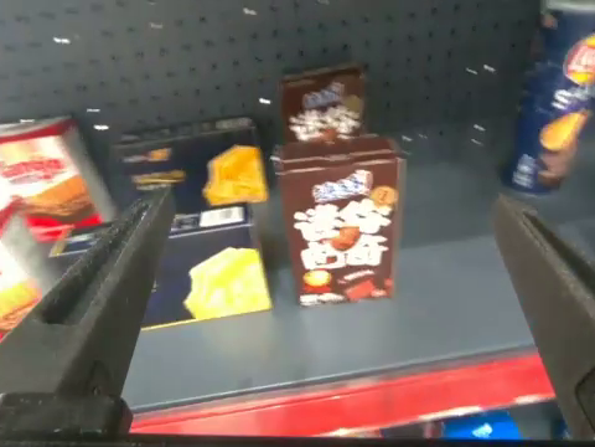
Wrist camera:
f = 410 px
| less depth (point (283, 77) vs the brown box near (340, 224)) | the brown box near (340, 224) |
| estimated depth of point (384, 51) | 47 cm |
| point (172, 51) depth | 44 cm |
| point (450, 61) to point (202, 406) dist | 46 cm |
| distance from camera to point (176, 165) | 49 cm |
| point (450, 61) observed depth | 49 cm |
